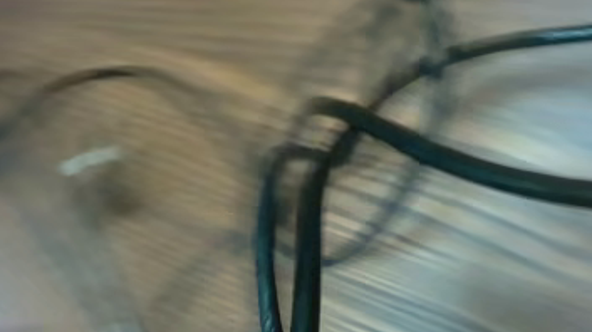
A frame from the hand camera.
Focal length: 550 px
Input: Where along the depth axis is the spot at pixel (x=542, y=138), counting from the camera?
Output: Estimated at 0.19 meters.
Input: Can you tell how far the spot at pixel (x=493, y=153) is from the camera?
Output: About 0.20 meters.
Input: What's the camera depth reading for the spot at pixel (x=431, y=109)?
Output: Close to 0.21 meters.
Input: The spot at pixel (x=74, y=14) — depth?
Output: I'd estimate 0.31 meters.
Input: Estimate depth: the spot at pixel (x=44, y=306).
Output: The depth is 0.30 meters.
